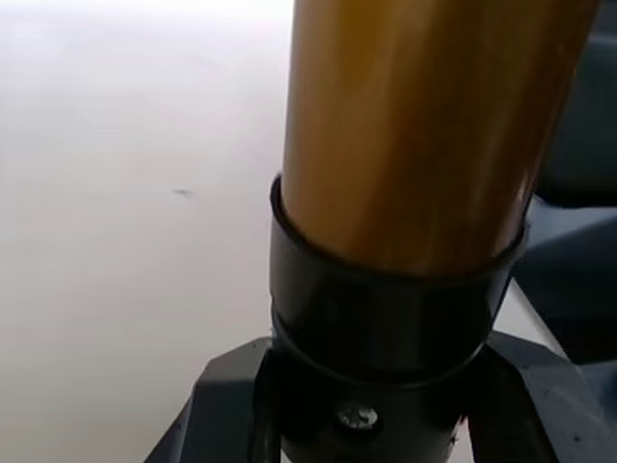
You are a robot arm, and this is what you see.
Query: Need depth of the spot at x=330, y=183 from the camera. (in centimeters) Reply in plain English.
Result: The spot at x=330, y=183 lies at roughly 6.4 cm from the camera.
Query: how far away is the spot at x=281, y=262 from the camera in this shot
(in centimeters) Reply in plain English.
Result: The spot at x=281, y=262 sits 7.3 cm from the camera.
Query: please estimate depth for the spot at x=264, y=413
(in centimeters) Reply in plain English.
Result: The estimated depth of the spot at x=264, y=413 from the camera is 7.6 cm.
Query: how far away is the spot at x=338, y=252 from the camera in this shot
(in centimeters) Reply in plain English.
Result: Along the camera's viewing axis, the spot at x=338, y=252 is 6.7 cm out.
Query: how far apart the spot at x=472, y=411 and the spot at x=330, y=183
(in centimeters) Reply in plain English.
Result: The vector from the spot at x=472, y=411 to the spot at x=330, y=183 has a length of 4.4 cm.
